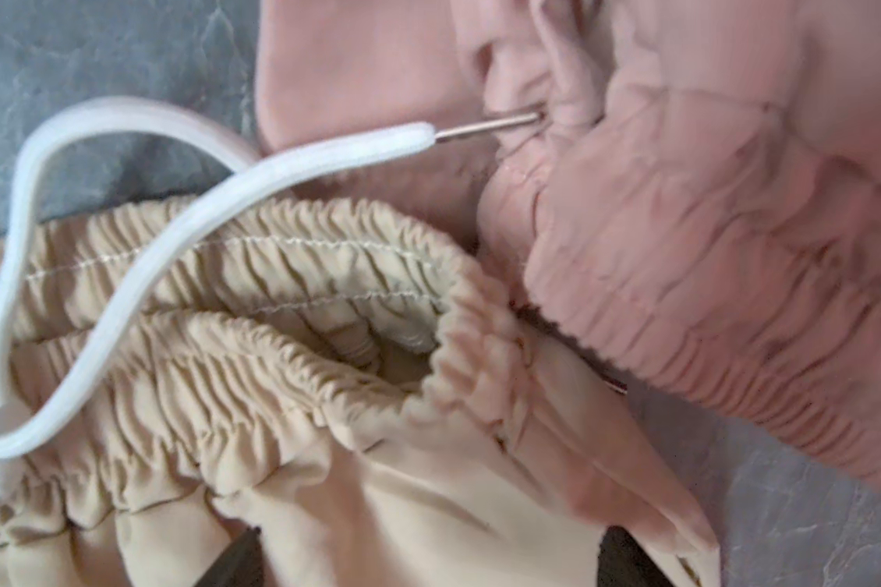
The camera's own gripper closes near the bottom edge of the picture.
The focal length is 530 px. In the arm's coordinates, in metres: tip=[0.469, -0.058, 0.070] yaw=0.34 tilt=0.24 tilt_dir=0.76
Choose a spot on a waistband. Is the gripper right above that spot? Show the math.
Waistband: pixel (256, 297)
Where the gripper would land: (380, 377)
Offset right in the picture ≈ -0.028 m
Offset up in the picture ≈ 0.033 m
Picture right, in the arm's axes = (cos(yaw), sin(yaw)) = (cos(0.34), sin(0.34)) = (0.943, 0.333)
Picture up, in the arm's axes = (-sin(yaw), cos(yaw)) = (-0.333, 0.943)
Move = offset right × picture right + offset up × picture up = -0.028 × (0.943, 0.333) + 0.033 × (-0.333, 0.943) = (-0.037, 0.022) m
Target = tip + move = (0.469, -0.058) + (-0.037, 0.022) = (0.432, -0.036) m
Length of the move = √((-0.037)² + 0.022²) = 0.043 m
Lined up (within 0.02 m)? 0.043 ≥ 0.02, so no
